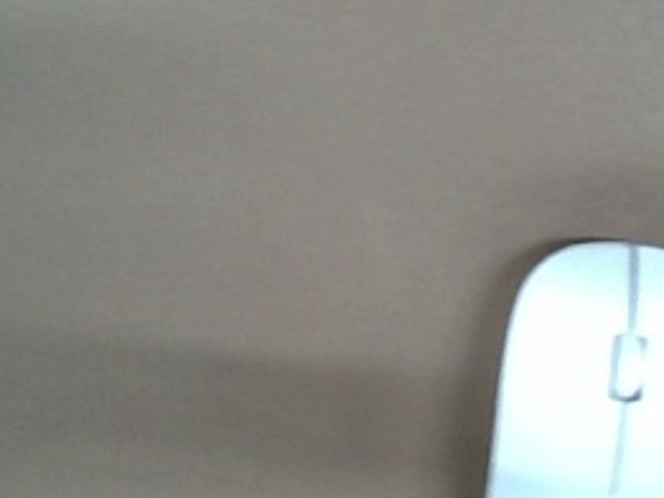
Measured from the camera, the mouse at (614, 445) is 22.1 centimetres away.
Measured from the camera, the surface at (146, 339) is 25.3 centimetres away.
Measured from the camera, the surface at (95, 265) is 25.0 centimetres away.
